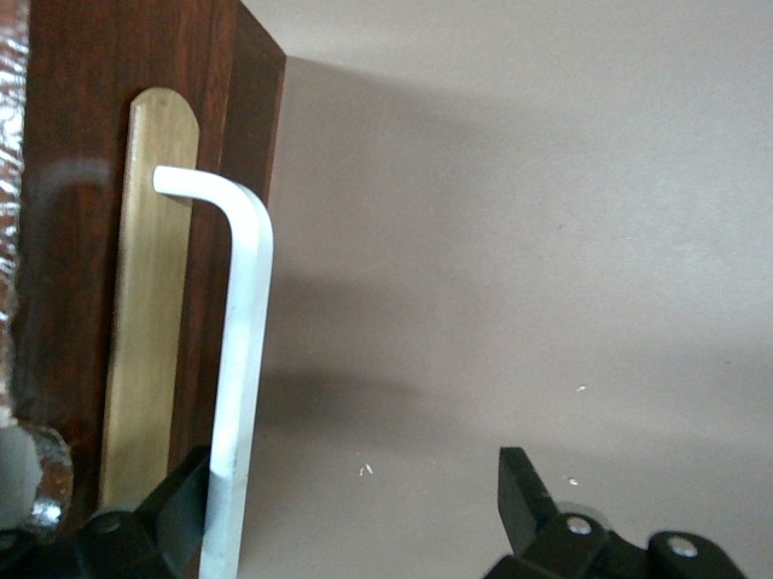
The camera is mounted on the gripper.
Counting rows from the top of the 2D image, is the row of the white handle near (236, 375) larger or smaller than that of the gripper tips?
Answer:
smaller
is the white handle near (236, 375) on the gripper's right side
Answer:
no
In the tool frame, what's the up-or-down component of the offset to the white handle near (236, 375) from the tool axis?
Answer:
up: 4.3 cm
